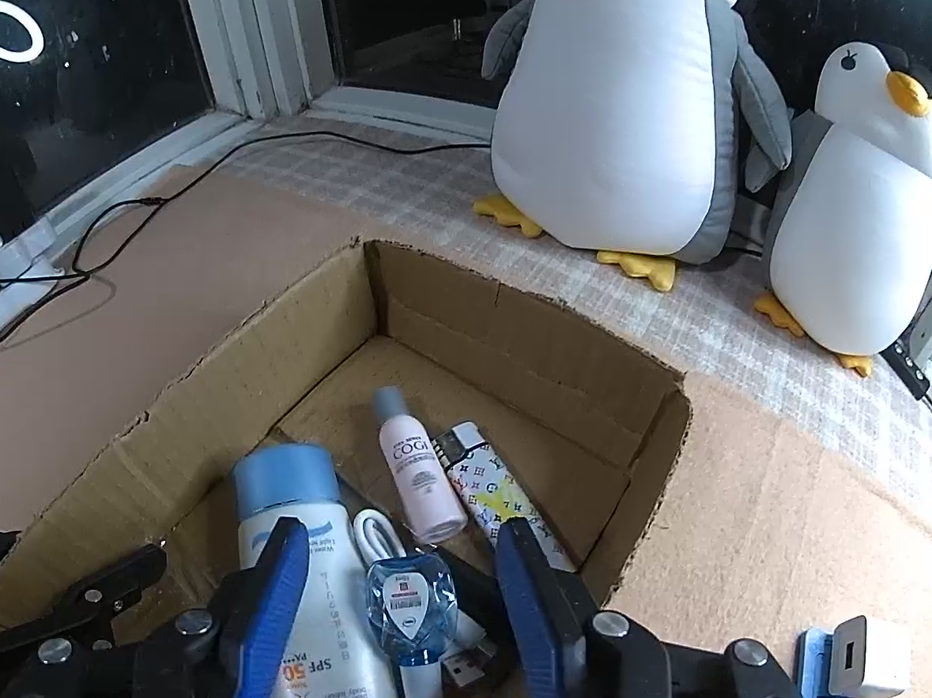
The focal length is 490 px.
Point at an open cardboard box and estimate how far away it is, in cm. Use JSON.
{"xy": [517, 361], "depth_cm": 21.6}
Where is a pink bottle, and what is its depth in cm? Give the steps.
Position in the image: (418, 479)
Opposite edges: (391, 475), (436, 454)
Span in pixels = √((436 − 391)² + (475 − 454)²) = 50 px
True span ≈ 2.0 cm
Depth = focal length × true span / span in pixels = 490 × 2.0 / 50 = 19.6 cm
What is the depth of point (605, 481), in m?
0.20
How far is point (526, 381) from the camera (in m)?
0.22
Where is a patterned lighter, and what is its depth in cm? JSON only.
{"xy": [493, 487], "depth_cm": 19.2}
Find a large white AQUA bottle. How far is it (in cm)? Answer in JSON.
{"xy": [335, 684], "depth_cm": 14.1}
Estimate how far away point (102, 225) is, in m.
0.41
